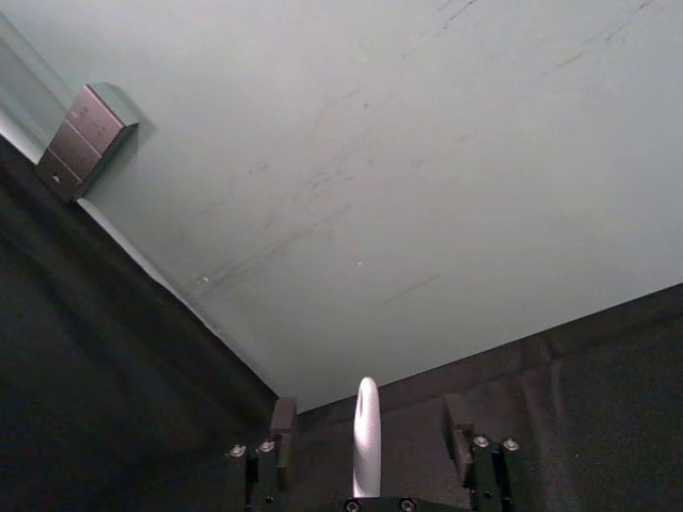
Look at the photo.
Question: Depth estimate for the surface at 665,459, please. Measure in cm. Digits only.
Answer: 24.1

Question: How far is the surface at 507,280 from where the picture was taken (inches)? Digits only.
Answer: 27.6

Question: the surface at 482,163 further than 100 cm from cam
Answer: No

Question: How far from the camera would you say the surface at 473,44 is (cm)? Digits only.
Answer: 54.8

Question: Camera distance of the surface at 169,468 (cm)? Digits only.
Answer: 66.8

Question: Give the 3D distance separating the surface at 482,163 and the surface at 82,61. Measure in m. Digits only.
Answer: 0.690

